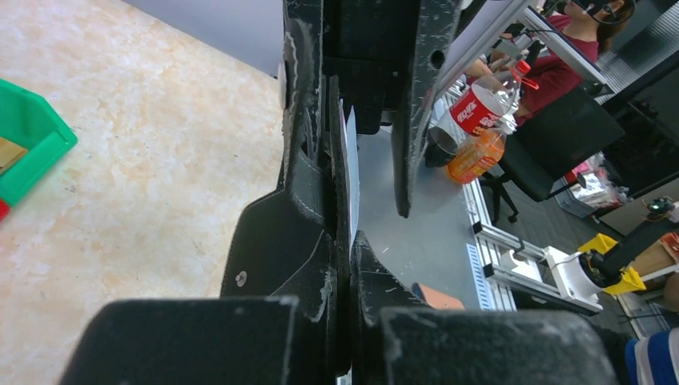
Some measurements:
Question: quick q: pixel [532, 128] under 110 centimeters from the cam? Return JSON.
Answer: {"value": false}

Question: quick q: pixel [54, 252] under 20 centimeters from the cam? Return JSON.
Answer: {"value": false}

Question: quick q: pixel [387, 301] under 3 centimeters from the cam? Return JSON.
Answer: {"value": false}

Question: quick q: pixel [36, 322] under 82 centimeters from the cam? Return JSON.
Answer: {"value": true}

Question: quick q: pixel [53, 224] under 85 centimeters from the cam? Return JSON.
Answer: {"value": true}

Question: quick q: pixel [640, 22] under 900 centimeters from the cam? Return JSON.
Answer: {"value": true}

